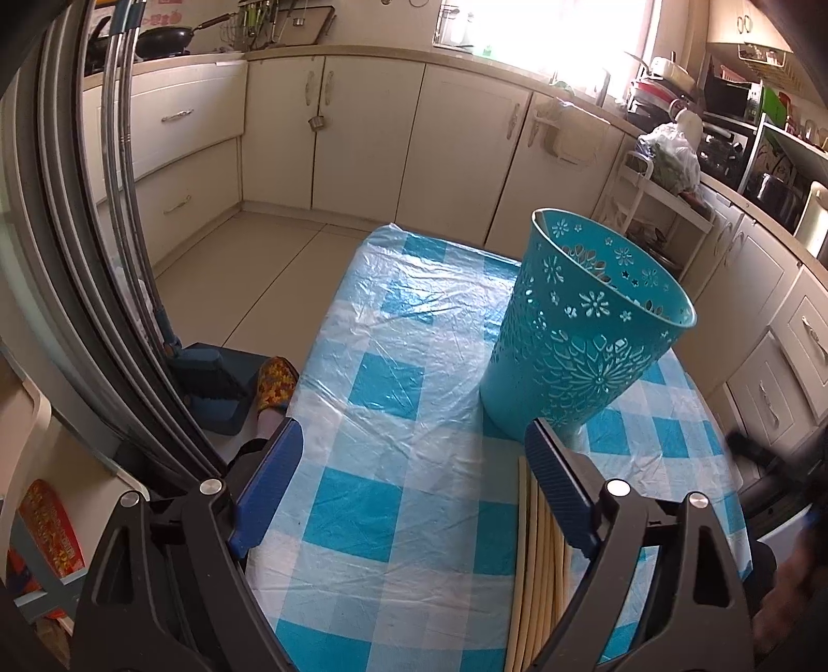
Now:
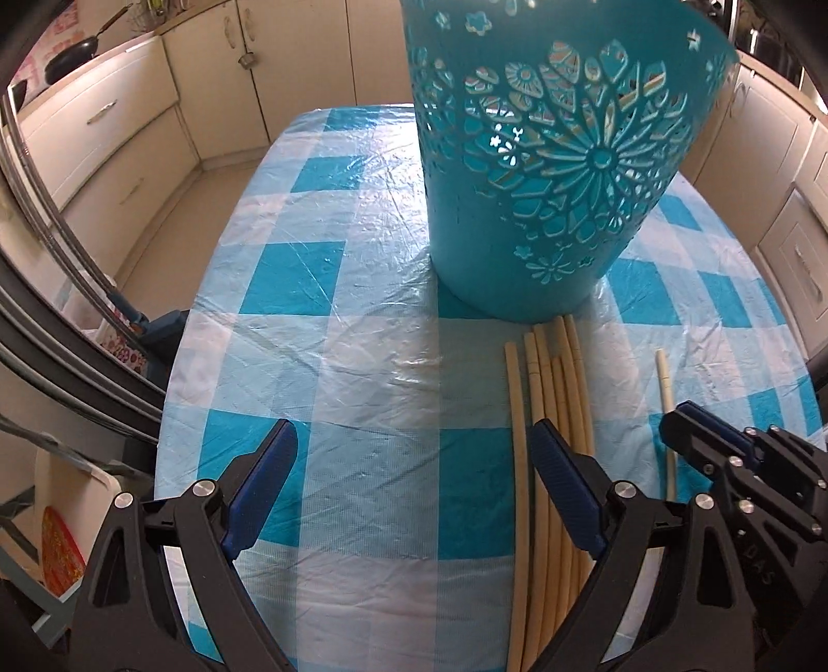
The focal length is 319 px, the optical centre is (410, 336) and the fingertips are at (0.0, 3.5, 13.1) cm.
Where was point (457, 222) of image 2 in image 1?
[514, 387]
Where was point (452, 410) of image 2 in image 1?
[486, 490]
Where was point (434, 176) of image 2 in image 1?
[510, 359]
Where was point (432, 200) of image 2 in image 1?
[498, 367]
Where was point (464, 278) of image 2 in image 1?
[504, 415]
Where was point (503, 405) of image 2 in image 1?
[515, 491]
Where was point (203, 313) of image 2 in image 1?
[316, 393]
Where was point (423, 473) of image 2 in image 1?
[468, 524]
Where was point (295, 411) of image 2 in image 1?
[393, 479]
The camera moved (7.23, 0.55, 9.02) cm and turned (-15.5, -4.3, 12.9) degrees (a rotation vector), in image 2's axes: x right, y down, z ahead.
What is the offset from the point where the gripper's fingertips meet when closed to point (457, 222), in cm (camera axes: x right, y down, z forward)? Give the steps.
Same point in image 1: (514, 387)
Lens distortion: too large to triangulate
Depth by eye ≈ 12.5 cm
Right of the camera ≈ 1.9 cm
Down from the camera ≈ -4.7 cm
Offset = (right, down, depth) − fingertips = (1.9, -4.7, 12.5) − (0.0, 3.5, 13.1) = (1.9, -8.2, -0.6) cm
Between the fingers? no
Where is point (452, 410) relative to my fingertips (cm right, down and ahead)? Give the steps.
Same point in image 1: (486, 490)
Lens distortion: too large to triangulate
Depth by eye ≈ 13.6 cm
Right of the camera = (x − centre x) × depth / focal length = (452 − 410) × 13.6 / 319 = 1.8 cm
Down from the camera = (y − centre y) × depth / focal length = (410 − 336) × 13.6 / 319 = 3.2 cm
Offset = (right, down, depth) − fingertips = (1.8, 3.2, 13.6) − (0.0, 3.5, 13.1) = (1.8, -0.3, 0.5) cm
Between the fingers? maybe
